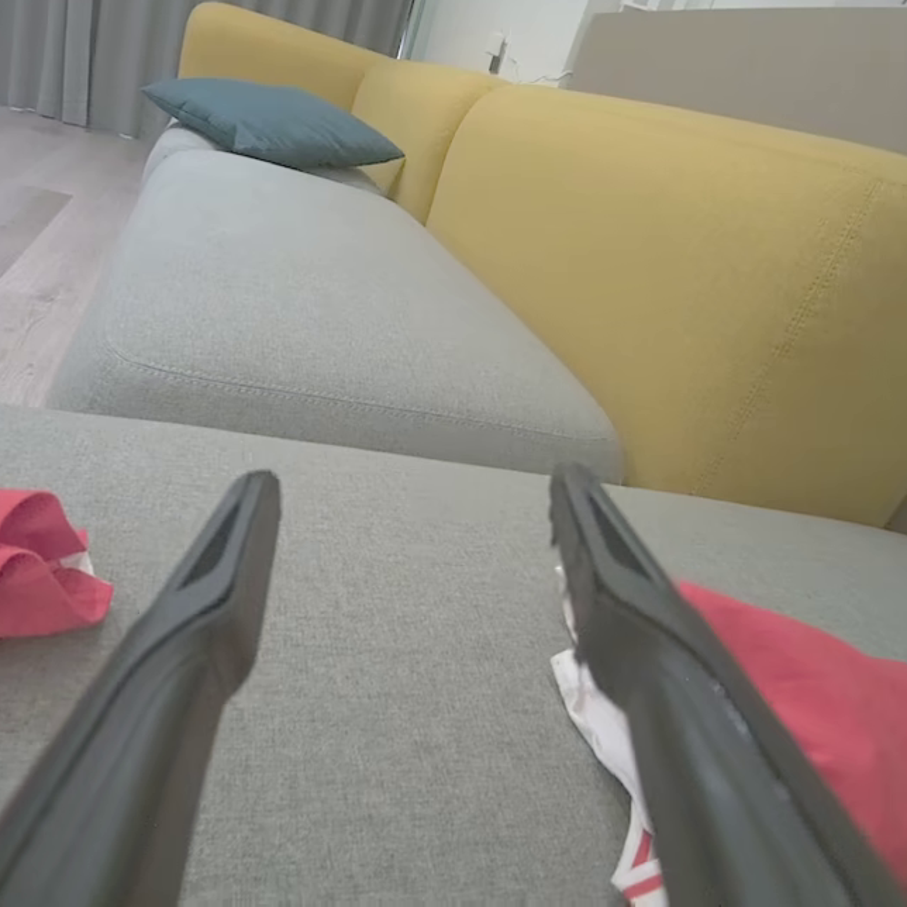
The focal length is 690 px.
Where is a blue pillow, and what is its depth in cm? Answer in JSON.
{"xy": [275, 123], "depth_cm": 155.4}
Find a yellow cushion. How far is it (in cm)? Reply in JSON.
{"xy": [764, 278], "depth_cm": 65.7}
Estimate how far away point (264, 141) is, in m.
1.513
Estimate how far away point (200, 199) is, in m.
1.000
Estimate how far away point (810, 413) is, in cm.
67.1
